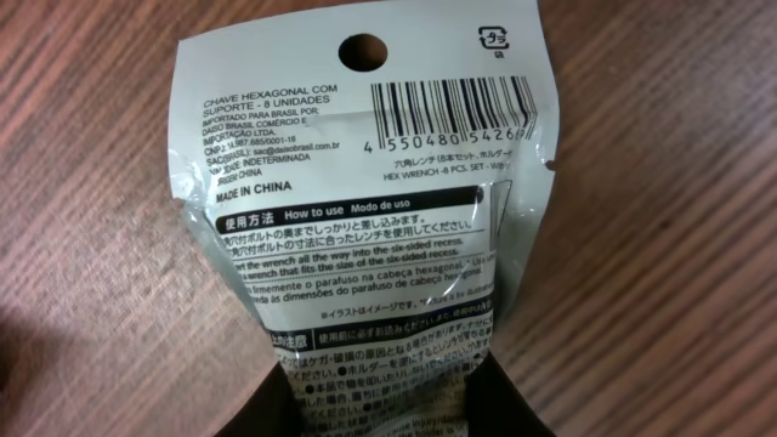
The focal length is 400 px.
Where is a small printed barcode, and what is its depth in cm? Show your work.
Pixel: (459, 107)
Edge pixels: (374, 110), (536, 106)
Size in the image = √((536 − 374)² + (110 − 106)²) = 162 px
Physical size ≈ 3.1 cm
Depth = focal length × physical size / size in the image = 400 × 3.1 / 162 = 7.7 cm
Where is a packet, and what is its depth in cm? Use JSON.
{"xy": [366, 113], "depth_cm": 6.9}
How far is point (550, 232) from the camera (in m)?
0.10
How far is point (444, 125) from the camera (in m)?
0.07
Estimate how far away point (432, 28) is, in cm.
7.7
